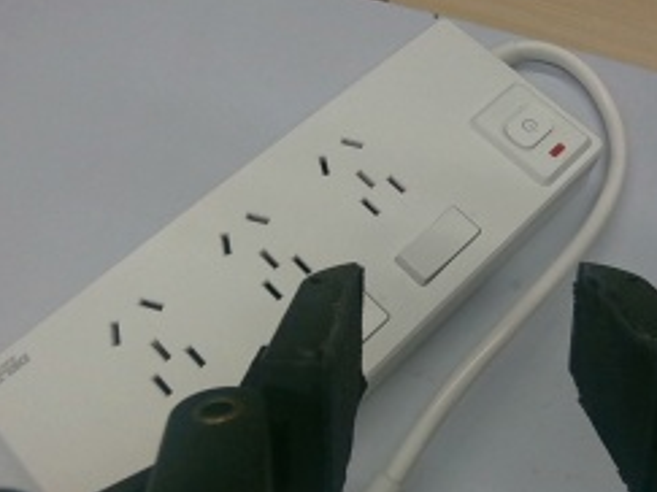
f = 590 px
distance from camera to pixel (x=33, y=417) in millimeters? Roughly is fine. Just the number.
185
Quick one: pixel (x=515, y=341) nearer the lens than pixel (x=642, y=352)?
No
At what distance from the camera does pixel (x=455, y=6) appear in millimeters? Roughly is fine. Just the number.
304
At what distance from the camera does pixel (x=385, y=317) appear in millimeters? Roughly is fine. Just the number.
187
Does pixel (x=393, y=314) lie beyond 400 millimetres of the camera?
No
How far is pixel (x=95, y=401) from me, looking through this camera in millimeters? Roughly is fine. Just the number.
185
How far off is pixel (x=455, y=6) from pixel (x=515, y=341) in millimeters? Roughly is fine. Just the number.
187
